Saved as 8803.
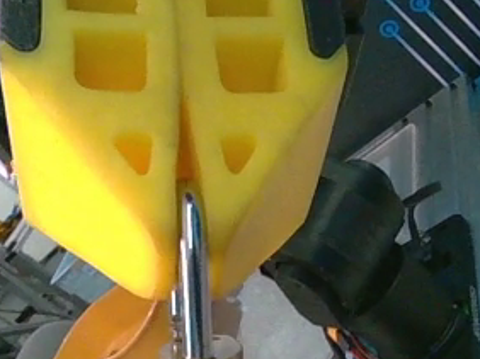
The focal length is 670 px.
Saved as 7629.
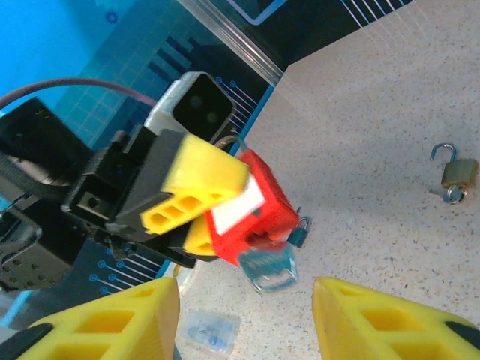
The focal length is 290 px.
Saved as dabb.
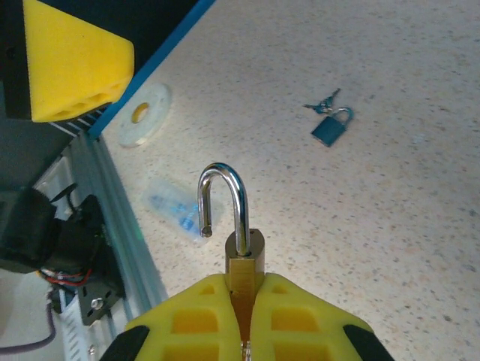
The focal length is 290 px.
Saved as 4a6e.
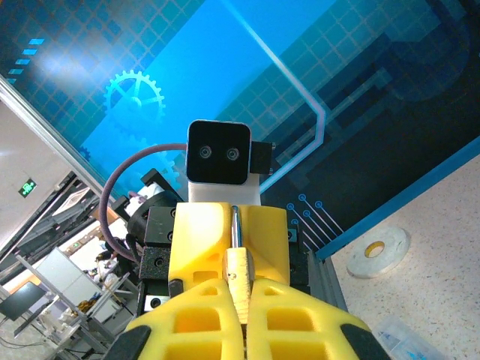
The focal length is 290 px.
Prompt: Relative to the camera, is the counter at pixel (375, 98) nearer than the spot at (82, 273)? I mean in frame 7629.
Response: Yes

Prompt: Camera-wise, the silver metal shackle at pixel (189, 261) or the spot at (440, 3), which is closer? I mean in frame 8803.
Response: silver metal shackle at pixel (189, 261)

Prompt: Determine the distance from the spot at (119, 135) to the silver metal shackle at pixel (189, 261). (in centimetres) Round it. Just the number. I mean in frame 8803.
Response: 2

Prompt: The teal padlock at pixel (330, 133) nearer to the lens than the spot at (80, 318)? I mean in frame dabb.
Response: Yes

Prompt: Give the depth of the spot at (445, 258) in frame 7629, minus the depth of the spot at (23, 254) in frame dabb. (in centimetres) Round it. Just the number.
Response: -7

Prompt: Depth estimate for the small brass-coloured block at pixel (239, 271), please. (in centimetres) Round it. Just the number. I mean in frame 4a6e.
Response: 9

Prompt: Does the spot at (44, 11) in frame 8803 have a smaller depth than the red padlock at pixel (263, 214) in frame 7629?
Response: Yes

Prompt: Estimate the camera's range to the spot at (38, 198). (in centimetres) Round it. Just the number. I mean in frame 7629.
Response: 22

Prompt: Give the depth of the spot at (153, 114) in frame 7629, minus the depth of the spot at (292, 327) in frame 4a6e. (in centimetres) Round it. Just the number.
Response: 15

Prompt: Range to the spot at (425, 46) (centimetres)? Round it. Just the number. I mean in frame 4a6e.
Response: 59

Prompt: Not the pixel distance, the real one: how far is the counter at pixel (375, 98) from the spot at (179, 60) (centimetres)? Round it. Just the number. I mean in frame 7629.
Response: 54

